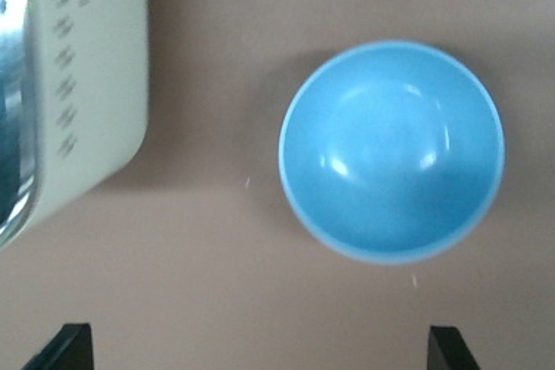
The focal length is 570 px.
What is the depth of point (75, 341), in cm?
14.0
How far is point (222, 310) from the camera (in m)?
0.414
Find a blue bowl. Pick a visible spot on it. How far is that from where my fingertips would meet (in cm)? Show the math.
Where the fingertips would meet: pixel (259, 359), depth ~ 16.4 cm
Blue bowl: pixel (389, 149), depth ~ 37.0 cm
Ahead = object depth - fingertip depth = 37.0 - 16.4 = 20.6 cm
Right of the fingertips ~ 7.2 cm
Down from the fingertips ~ -5.9 cm
Total distance = sqrt(ahead**2 + right**2 + down**2) = sqrt(20.6**2 + 7.2**2 + (-5.9)**2) = 22.6 cm
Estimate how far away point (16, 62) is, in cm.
21.0
